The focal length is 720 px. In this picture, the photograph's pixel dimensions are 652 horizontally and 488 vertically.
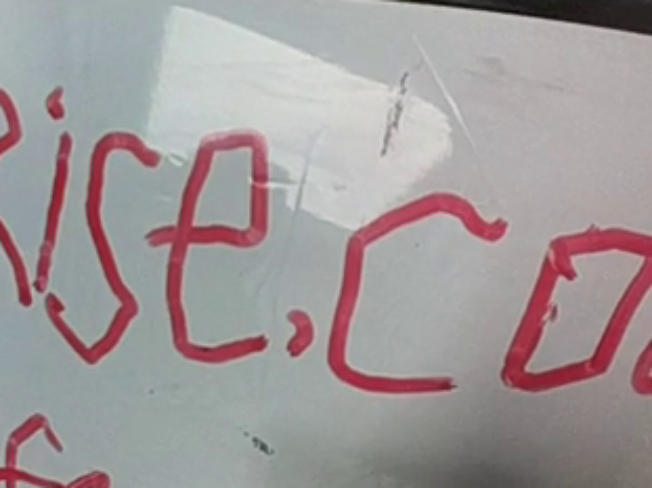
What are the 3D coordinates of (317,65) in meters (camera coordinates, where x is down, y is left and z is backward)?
(-0.027, 0.001, -0.109)

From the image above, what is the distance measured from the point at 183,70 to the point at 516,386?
74 mm

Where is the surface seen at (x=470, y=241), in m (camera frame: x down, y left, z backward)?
(0.000, -0.022, -0.109)

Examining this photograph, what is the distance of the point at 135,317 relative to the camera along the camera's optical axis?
0.412 ft

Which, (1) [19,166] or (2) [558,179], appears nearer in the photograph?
(2) [558,179]

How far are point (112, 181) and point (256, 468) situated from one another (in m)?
0.057

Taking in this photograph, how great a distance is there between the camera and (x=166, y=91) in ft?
0.379

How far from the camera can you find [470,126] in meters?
0.105

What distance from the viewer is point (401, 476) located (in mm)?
119

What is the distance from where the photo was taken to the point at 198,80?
0.114 metres

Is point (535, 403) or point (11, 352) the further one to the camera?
point (11, 352)

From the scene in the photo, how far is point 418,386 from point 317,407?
18 mm

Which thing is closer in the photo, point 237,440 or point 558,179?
point 558,179

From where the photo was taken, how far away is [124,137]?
119 millimetres

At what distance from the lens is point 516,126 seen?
104 millimetres

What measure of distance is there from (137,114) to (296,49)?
3.0 cm

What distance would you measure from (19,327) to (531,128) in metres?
0.101

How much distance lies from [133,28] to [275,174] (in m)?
0.035

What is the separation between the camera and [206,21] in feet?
0.365

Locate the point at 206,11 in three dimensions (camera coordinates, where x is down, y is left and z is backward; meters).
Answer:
(-0.037, 0.018, -0.111)

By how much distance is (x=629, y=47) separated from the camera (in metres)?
0.097
